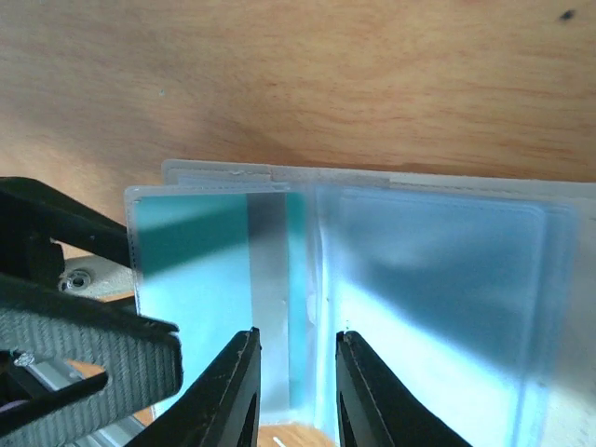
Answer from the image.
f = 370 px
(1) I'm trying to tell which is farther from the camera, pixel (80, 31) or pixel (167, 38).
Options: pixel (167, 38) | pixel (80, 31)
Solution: pixel (80, 31)
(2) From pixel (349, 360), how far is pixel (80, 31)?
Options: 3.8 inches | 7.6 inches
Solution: 7.6 inches
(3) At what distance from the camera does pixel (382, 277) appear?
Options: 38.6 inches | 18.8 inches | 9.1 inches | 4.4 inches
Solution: 4.4 inches
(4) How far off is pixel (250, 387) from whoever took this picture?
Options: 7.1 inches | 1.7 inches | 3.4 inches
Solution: 3.4 inches
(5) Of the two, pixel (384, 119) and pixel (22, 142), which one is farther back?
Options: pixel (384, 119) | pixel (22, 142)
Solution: pixel (22, 142)
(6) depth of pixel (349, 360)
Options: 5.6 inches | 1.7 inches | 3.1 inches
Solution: 3.1 inches
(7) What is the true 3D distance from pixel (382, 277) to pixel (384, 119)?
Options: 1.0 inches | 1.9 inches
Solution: 1.9 inches
